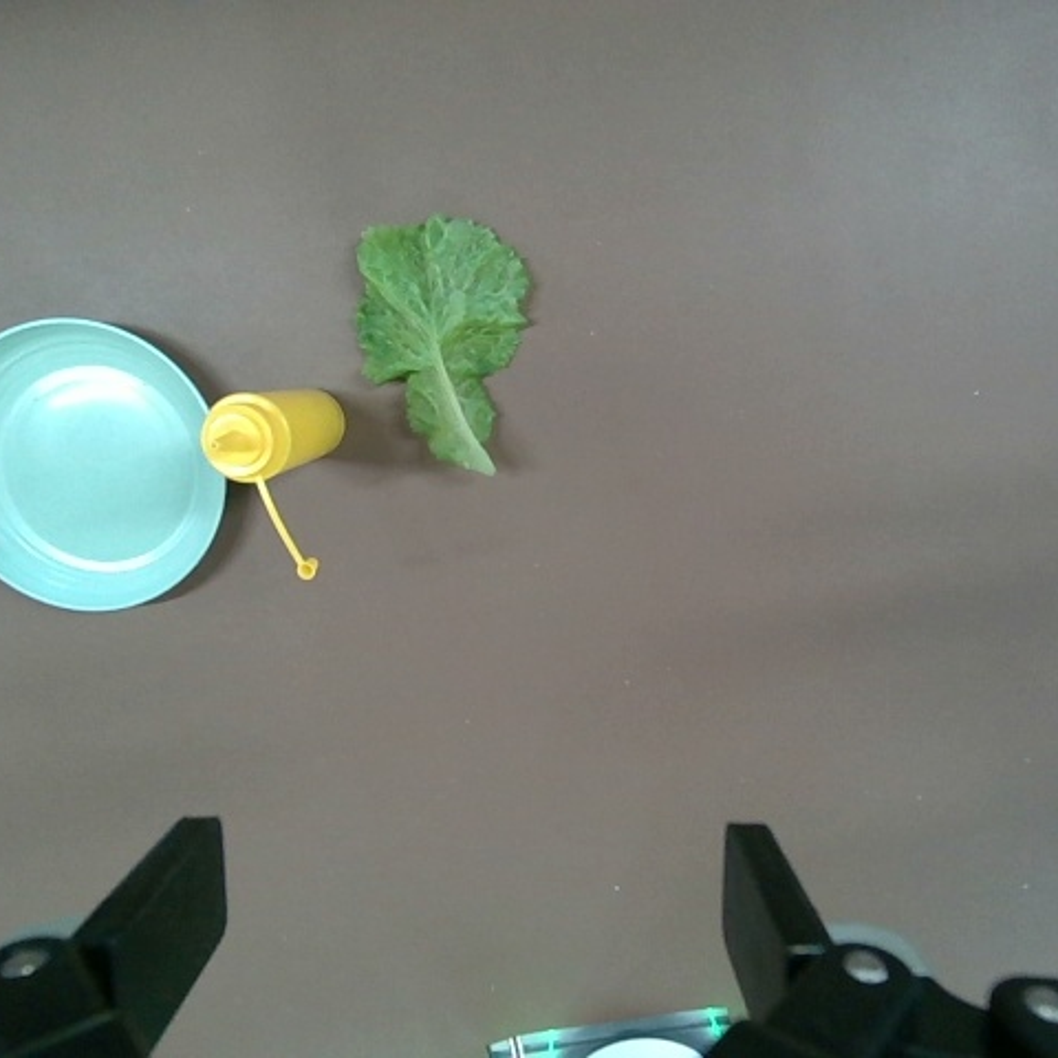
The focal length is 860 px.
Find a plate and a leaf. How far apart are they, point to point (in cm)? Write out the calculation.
Plate: at (80, 490), depth ~ 59.1 cm
Leaf: at (441, 320), depth ~ 55.5 cm
Difference in the image plane ~ 27.8 cm
Depth difference = 59.1 - 55.5 = 3.6 cm
Distance = sqrt(difference in the image plane**2 + depth difference**2) = sqrt(27.8**2 + 3.6**2) = 28.0 cm
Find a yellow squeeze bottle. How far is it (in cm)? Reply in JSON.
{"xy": [256, 435], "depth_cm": 44.0}
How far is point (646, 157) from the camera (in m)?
0.553
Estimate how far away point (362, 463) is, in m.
0.594
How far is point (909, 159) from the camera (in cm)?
55.2
